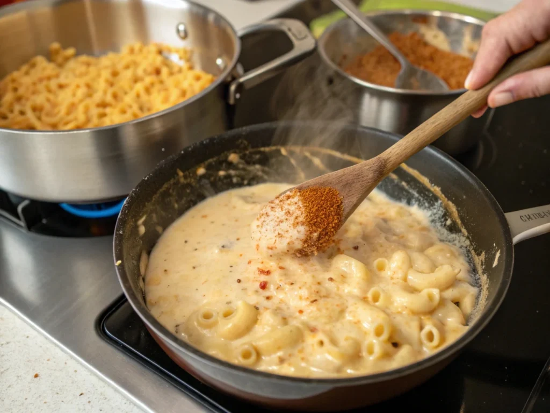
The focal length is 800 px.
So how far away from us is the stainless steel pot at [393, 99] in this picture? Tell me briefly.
About 27.9 inches.
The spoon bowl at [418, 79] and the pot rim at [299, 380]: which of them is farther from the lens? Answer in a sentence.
It would be the spoon bowl.
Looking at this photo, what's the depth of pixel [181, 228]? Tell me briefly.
Depth: 26.2 inches.
